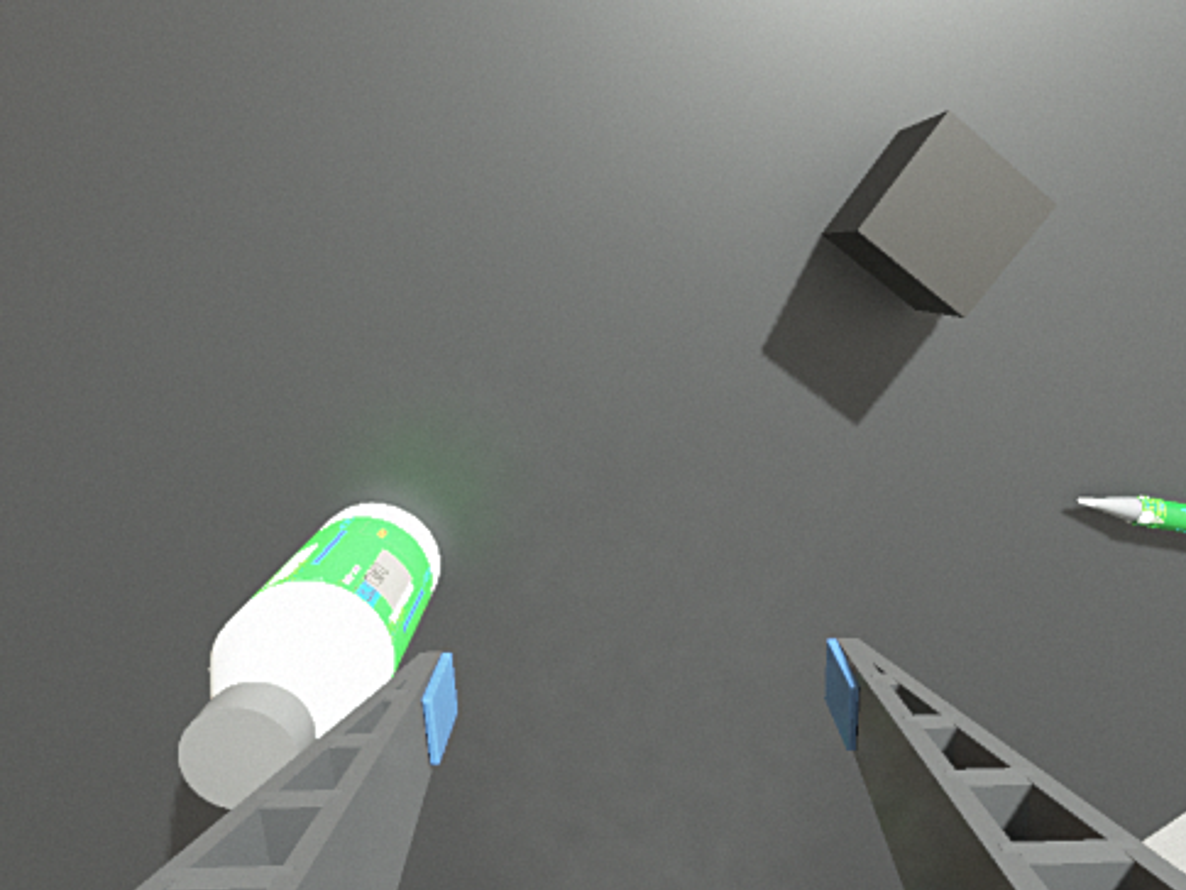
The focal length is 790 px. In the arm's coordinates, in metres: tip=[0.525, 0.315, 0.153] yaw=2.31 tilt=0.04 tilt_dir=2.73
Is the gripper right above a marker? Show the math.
Marker: at (1177, 517)
Where the gripper would land: (614, 457)
Offset right in the picture ≈ 0.230 m
Offset up in the picture ≈ -0.033 m
Picture right, in the arm's axes = (cos(yaw), sin(yaw)) = (cos(2.31), sin(2.31)) = (-0.674, 0.739)
Picture up, in the arm's axes = (-sin(yaw), cos(yaw)) = (-0.739, -0.674)
Move = offset right · picture right + offset up · picture up = 0.230 · (-0.674, 0.739) + (-0.033) · (-0.739, -0.674) = (-0.131, 0.192) m
Goal = tip + move = (0.525, 0.315) + (-0.131, 0.192) = (0.394, 0.507) m
Distance to move = √((-0.131)² + 0.192²) = 0.232 m
Lined up (within 0.02 m)? 0.232 ≥ 0.02, so no
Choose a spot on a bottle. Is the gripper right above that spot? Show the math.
Bottle: at (309, 649)
Where the gripper would land: (614, 457)
Offset right in the picture ≈ -0.090 m
Offset up in the picture ≈ -0.025 m
Picture right, in the arm's axes = (cos(yaw), sin(yaw)) = (cos(2.31), sin(2.31)) = (-0.674, 0.739)
Picture up, in the arm's axes = (-sin(yaw), cos(yaw)) = (-0.739, -0.674)
Move = offset right · picture right + offset up · picture up = -0.090 · (-0.674, 0.739) + (-0.025) · (-0.739, -0.674) = (0.079, -0.050) m
Goal = tip + move = (0.525, 0.315) + (0.079, -0.050) = (0.604, 0.265) m
Distance to move = √(0.079² + (-0.050)²) = 0.093 m
Lined up (within 0.02 m)? 0.093 ≥ 0.02, so no
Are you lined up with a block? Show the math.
Block: at (940, 216)
Where the gripper would land: (614, 457)
Offset right in the picture ≈ 0.109 m
Offset up in the picture ≈ 0.089 m
Picture right, in the arm's axes = (cos(yaw), sin(yaw)) = (cos(2.31), sin(2.31)) = (-0.674, 0.739)
Picture up, in the arm's axes = (-sin(yaw), cos(yaw)) = (-0.739, -0.674)
Move = offset right · picture right + offset up · picture up = 0.109 · (-0.674, 0.739) + 0.089 · (-0.739, -0.674) = (-0.139, 0.021) m
Goal = tip + move = (0.525, 0.315) + (-0.139, 0.021) = (0.386, 0.336) m
Distance to move = √((-0.139)² + 0.021²) = 0.141 m
Lined up (within 0.02 m)? 0.141 ≥ 0.02, so no
